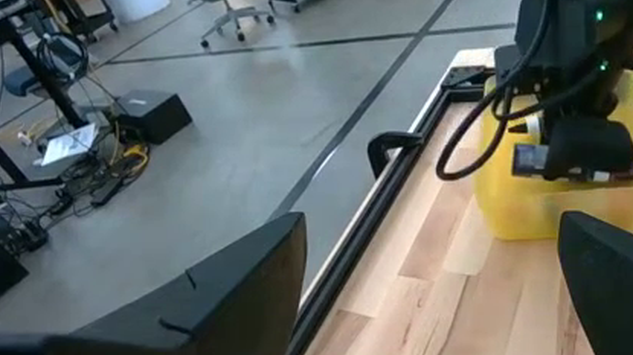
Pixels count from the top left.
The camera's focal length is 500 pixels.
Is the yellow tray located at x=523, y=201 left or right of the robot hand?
Confirmed: right.
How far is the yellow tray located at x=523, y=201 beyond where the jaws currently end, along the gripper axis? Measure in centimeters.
I'd say 33.9 cm.
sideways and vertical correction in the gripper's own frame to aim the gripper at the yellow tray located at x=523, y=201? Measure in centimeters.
Move the gripper 11.9 cm to the right and 16.4 cm down.
